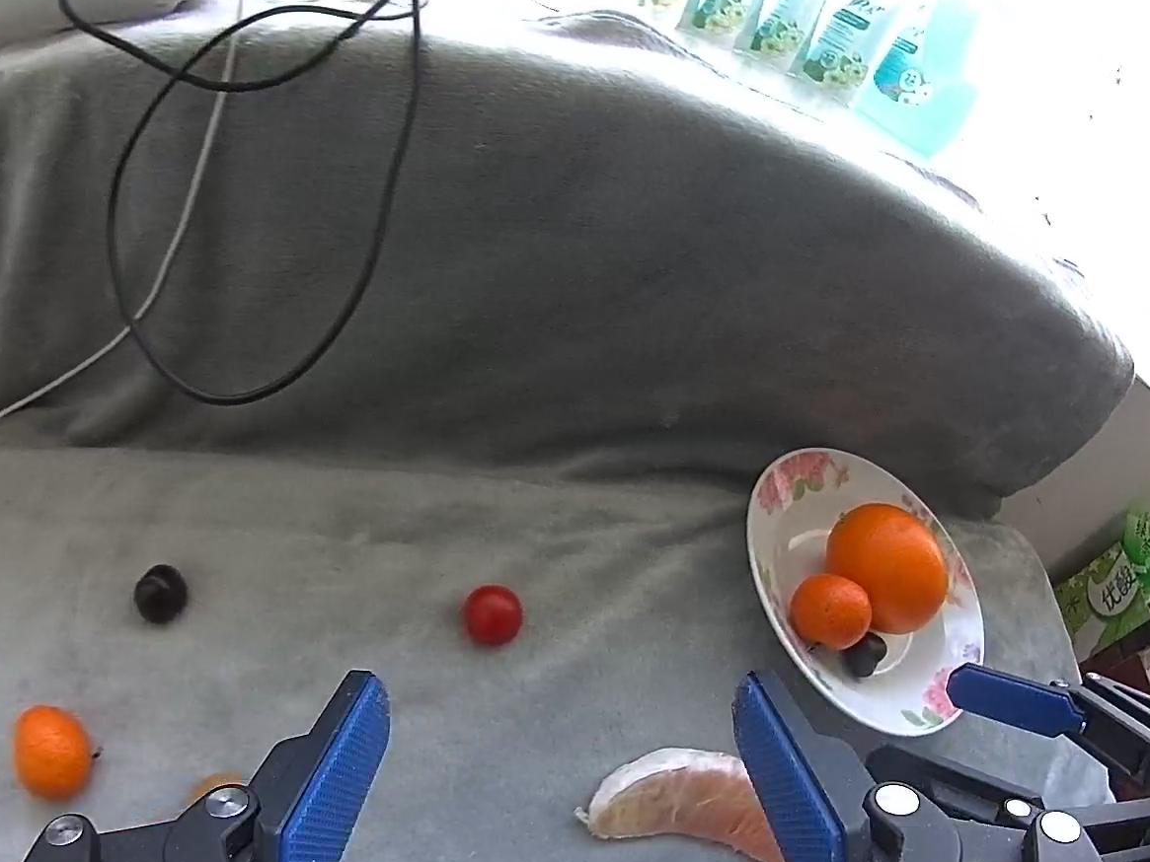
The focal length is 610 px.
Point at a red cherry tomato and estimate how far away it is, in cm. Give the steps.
Position in the image: (493, 615)
Edge pixels: (492, 584), (492, 648)
Span in pixels = 648 - 584 = 64 px
Actual span ≈ 2.7 cm
Distance = focal length × actual span / span in pixels = 610 × 2.7 / 64 = 25.7 cm
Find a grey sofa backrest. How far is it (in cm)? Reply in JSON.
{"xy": [575, 260], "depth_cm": 23.8}
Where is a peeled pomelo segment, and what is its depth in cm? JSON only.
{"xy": [673, 803], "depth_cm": 22.2}
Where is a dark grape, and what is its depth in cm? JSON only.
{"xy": [160, 593], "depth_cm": 20.5}
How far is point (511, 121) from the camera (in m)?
0.183
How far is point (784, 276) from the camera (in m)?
0.251
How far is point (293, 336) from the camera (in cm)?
25.3
